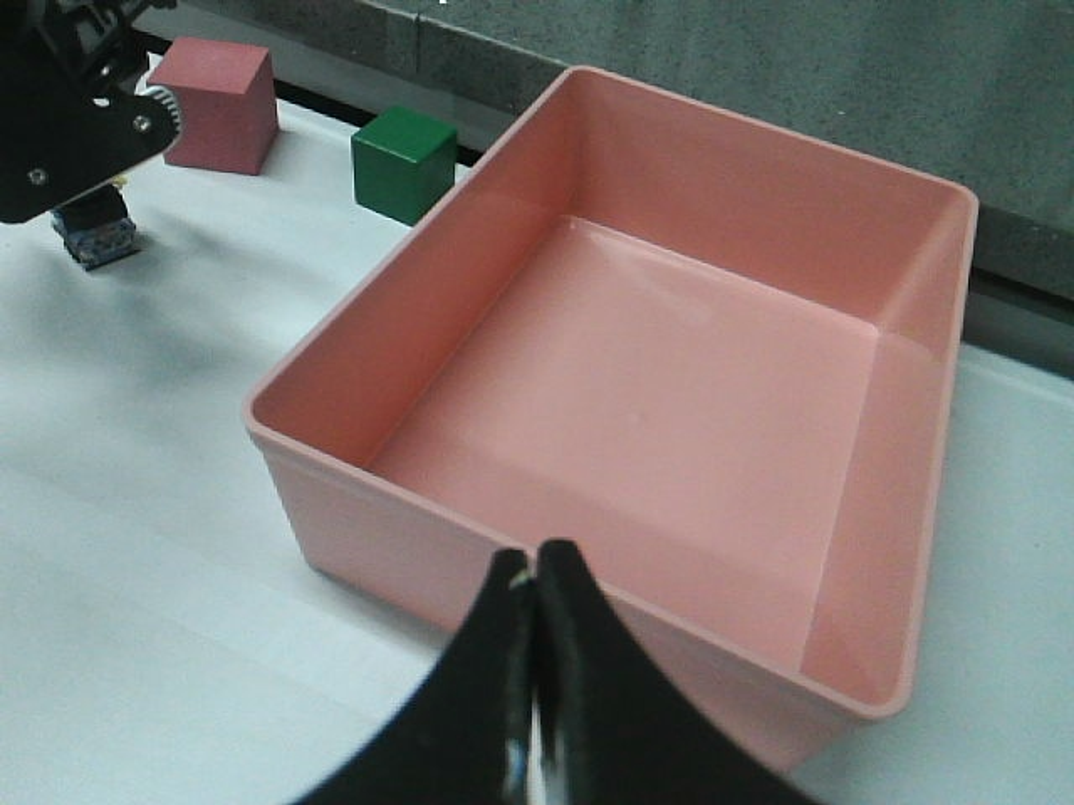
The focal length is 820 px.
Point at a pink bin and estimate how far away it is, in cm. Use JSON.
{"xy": [662, 342], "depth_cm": 48.3}
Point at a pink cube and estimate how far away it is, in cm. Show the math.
Location: (222, 79)
Edges: (206, 167), (221, 42)
Apparent size = sqrt((221 - 206)^2 + (167 - 42)^2) = 126 px
Physical size ≈ 7.9 cm
Depth = focal length * physical size / apparent size = 820 * 7.9 / 126 = 51.4 cm
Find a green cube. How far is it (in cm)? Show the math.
Location: (405, 151)
Edges: (381, 213), (421, 114)
Apparent size = sqrt((421 - 381)^2 + (213 - 114)^2) = 107 px
Physical size ≈ 6.8 cm
Depth = focal length * physical size / apparent size = 820 * 6.8 / 107 = 52.1 cm
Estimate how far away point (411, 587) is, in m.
0.330
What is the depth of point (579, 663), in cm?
8.2
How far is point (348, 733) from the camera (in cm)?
32.1
